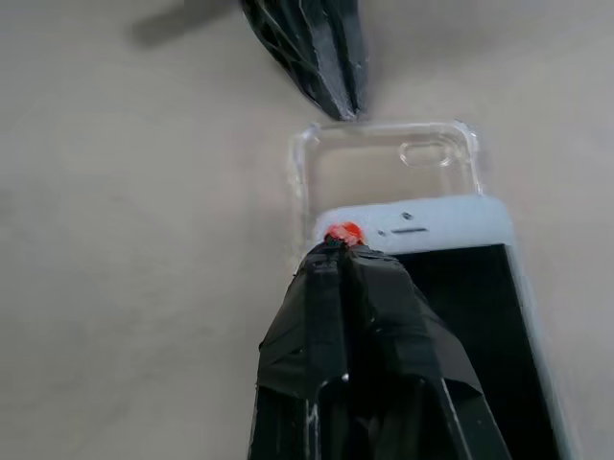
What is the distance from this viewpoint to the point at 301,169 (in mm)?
116

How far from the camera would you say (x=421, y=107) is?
11.8 cm

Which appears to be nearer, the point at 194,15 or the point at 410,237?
the point at 410,237

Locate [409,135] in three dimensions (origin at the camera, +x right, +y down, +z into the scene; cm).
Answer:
(3.3, -2.9, 11.7)

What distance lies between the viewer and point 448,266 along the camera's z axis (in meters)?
0.102

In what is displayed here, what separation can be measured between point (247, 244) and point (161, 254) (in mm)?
25

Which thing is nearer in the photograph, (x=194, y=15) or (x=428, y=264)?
(x=428, y=264)

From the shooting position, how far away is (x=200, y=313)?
0.106 metres

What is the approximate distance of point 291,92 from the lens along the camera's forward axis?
0.402 feet

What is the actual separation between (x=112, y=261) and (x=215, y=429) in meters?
0.056

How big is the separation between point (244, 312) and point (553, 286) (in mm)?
86

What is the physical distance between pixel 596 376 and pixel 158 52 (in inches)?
6.39

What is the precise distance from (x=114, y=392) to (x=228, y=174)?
6.9 cm

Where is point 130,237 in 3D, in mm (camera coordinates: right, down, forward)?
(-51, 2, 112)

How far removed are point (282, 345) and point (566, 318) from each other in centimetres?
8.4

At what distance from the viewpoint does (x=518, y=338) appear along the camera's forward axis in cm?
9.7

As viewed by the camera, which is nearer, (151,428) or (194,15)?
(151,428)

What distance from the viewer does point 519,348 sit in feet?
0.317

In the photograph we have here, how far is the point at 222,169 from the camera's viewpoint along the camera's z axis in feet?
0.387

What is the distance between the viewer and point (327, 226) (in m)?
0.105

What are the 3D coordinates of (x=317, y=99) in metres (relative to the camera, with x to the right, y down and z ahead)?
(0.005, -0.042, 0.121)
